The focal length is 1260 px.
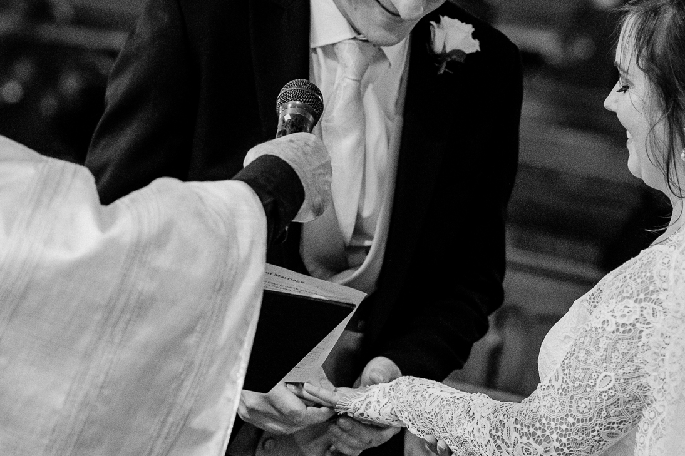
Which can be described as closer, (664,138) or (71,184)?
(71,184)

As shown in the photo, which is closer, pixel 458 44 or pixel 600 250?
pixel 458 44

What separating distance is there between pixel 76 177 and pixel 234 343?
14.3 inches

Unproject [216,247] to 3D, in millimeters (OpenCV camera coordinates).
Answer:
(-197, 30, 1974)

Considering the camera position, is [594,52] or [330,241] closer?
[330,241]

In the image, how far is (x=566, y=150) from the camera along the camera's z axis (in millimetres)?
5187

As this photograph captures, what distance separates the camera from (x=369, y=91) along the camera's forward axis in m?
2.69

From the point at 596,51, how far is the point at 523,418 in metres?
3.12

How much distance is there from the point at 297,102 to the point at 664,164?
2.28 feet

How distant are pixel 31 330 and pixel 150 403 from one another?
0.22 metres

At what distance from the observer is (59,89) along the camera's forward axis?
18.5ft

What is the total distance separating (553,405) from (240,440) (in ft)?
2.12

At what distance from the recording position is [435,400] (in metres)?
2.41

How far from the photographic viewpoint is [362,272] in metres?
2.59

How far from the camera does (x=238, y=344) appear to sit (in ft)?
6.60

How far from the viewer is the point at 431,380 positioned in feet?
8.31

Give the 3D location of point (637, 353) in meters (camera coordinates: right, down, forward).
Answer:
(0.51, 0.21, 2.17)

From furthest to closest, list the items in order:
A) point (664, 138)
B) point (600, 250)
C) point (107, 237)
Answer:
point (600, 250) > point (664, 138) > point (107, 237)

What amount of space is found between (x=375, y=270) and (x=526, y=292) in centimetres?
255

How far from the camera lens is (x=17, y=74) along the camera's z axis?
5.64m

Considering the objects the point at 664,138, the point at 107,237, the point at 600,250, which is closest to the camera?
the point at 107,237

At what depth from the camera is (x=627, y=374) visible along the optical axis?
2.18m

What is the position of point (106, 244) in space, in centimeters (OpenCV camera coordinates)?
(-35, 3, 188)
